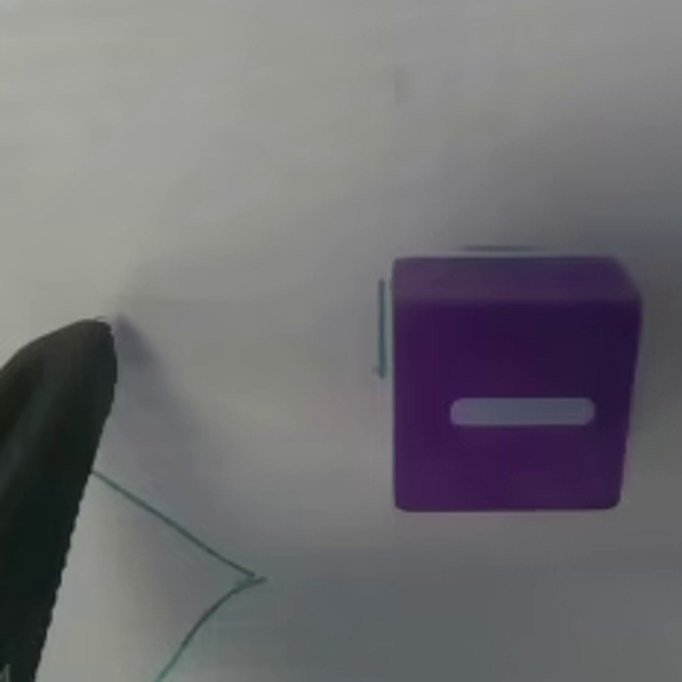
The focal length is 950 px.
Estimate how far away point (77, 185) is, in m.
0.119
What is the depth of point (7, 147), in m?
0.116
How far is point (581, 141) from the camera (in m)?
0.117
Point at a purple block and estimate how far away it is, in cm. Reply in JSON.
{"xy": [516, 323], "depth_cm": 11.1}
